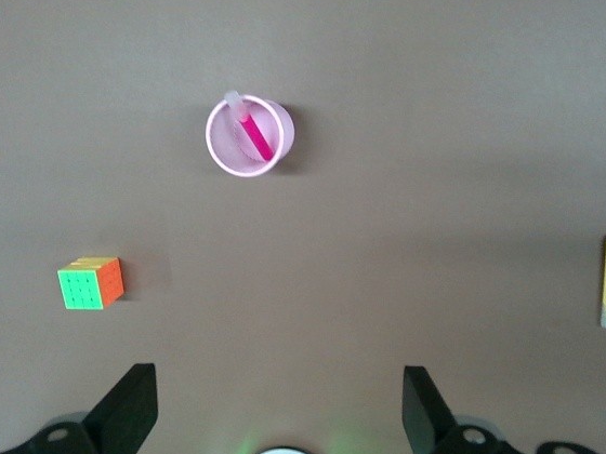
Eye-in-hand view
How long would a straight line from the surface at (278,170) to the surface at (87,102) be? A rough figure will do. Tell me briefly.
Looks like 11 inches.

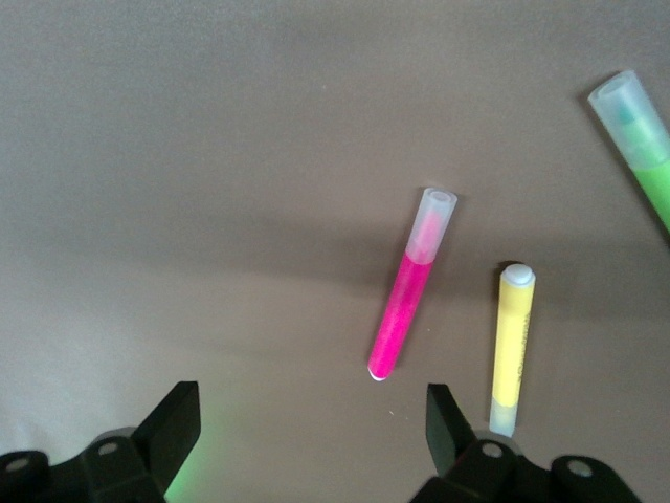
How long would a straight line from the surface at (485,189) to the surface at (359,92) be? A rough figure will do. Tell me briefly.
Looks like 3 inches.

